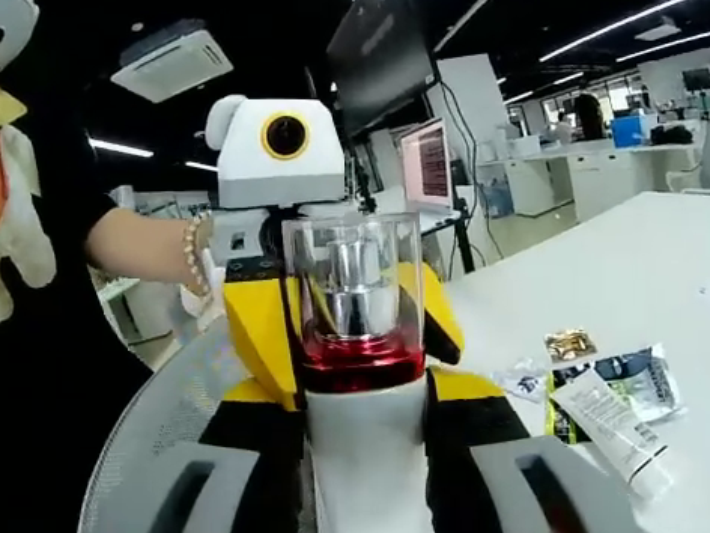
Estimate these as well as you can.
Q1. Is the surface at column 512, row 60 more than 2.5 m from where the picture was taken? Reply YES or NO.
A1. YES.

Q2. How far does the surface at column 354, row 441 lie from the point of view of this shot?
A2. Around 0.08 m.

Q3. how far away is the surface at column 546, row 223 from the camera in this shot
A3. Close to 3.03 m.

Q4. Would the surface at column 486, row 178 be more than 2.1 m from the camera in this shot? Reply YES or NO.
A4. YES.

